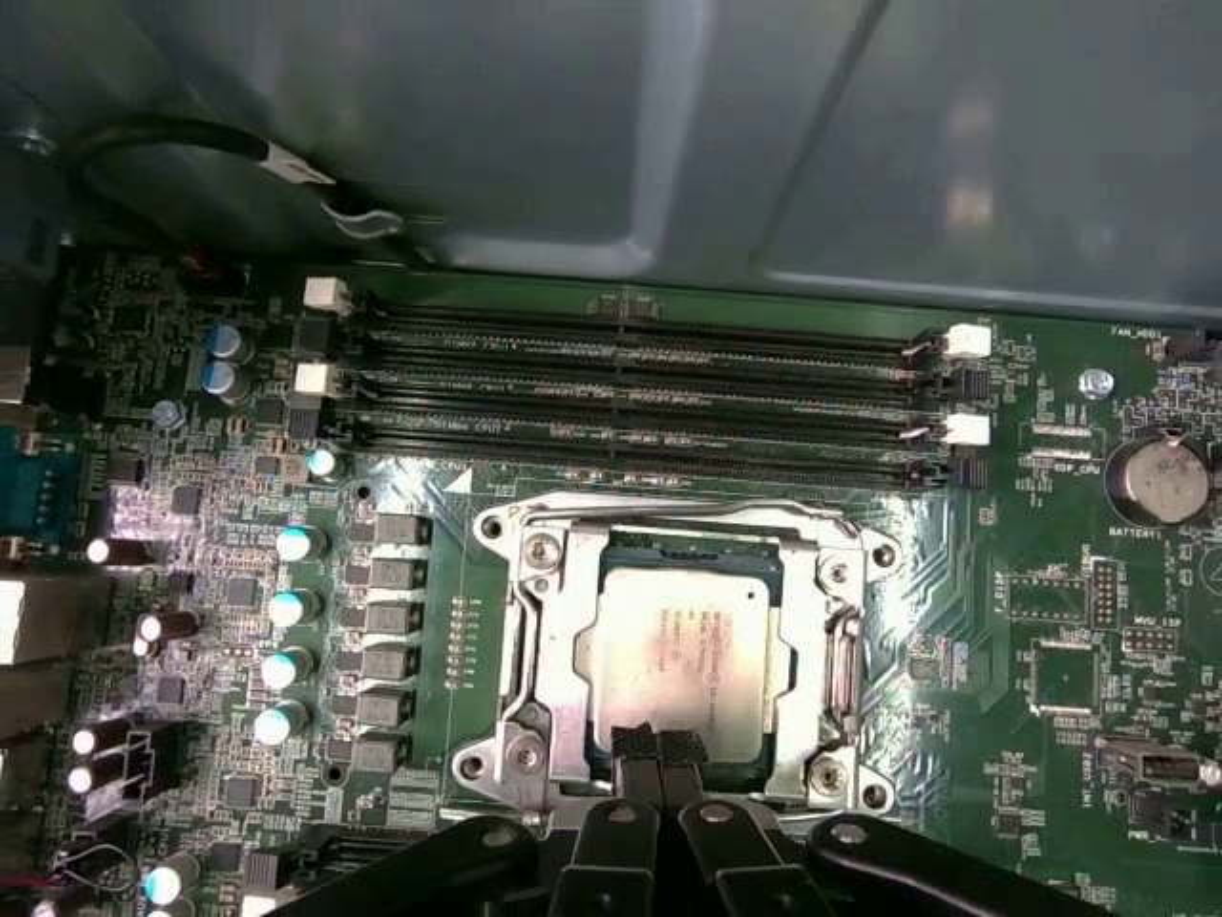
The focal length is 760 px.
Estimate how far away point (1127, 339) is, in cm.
19.0
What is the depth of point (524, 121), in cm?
13.1
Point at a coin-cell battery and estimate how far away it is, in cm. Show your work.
Location: (1158, 478)
Edges: (1104, 483), (1210, 472)
Size in the image = sqrt((1210 - 1104)**2 + (483 - 472)**2) = 107 px
Real size ~ 2.4 cm
Depth = focal length * real size / size in the image = 760 * 2.4 / 107 = 17.0 cm
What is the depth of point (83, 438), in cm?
18.4
